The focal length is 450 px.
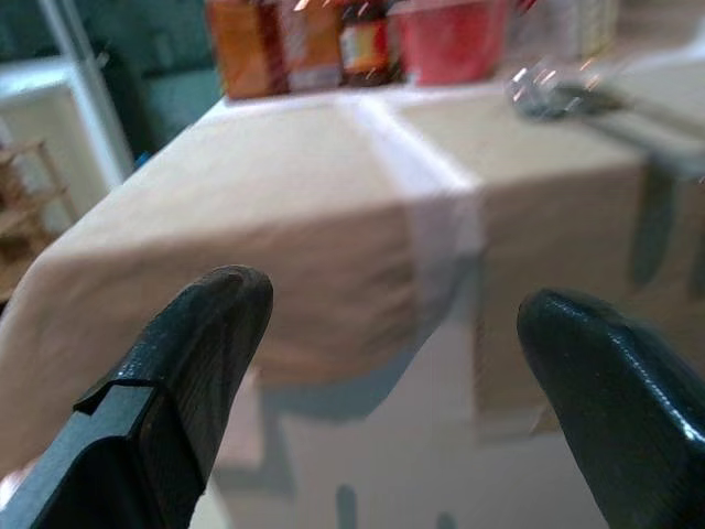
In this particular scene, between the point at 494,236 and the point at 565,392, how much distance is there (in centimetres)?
15.4

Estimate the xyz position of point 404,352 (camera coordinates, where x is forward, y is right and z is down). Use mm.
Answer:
(286, 30, 58)

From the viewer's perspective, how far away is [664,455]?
0.061m

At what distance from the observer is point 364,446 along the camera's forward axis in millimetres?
336

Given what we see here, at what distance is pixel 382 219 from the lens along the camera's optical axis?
220 millimetres

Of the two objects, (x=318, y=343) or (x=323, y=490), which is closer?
(x=318, y=343)

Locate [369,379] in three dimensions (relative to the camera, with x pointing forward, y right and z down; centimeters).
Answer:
(29.8, 0.7, 7.9)

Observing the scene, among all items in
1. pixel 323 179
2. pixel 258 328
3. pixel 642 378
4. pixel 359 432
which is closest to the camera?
pixel 642 378

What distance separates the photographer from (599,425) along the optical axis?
2.94 inches

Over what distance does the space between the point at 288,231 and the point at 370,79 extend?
0.397 meters

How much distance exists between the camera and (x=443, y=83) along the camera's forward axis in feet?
1.598

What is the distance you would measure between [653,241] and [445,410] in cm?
17.2

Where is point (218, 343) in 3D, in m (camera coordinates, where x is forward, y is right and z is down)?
(0.078, -0.024, 0.014)

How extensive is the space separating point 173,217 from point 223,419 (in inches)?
7.29

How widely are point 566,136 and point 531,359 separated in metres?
0.213

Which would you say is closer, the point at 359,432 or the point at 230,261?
the point at 230,261

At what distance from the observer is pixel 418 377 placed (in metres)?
0.300

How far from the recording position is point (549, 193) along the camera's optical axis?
223 mm

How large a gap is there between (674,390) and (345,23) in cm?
56.3

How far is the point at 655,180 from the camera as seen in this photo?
0.223m

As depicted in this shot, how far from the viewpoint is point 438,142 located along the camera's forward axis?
29.6cm

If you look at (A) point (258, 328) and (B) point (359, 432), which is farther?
(B) point (359, 432)

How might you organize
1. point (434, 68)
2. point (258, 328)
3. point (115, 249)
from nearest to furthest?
point (258, 328) → point (115, 249) → point (434, 68)
